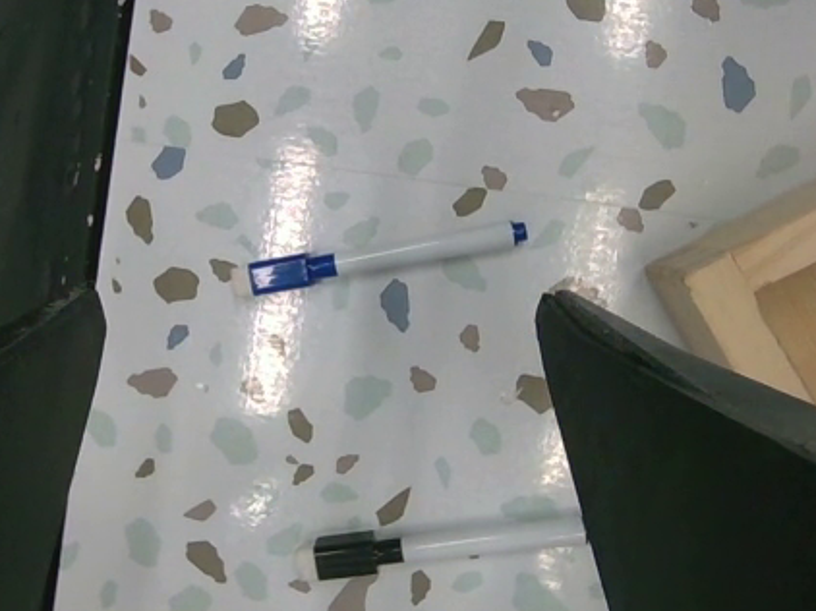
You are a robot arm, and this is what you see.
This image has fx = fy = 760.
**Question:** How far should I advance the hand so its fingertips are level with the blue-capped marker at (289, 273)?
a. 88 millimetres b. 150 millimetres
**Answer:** a

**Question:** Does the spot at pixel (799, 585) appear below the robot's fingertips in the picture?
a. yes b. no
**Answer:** a

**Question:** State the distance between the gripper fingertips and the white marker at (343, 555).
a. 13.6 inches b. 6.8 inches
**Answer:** b

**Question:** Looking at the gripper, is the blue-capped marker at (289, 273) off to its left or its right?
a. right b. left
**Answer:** b

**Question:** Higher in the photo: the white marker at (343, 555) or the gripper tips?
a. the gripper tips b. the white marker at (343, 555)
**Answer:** a

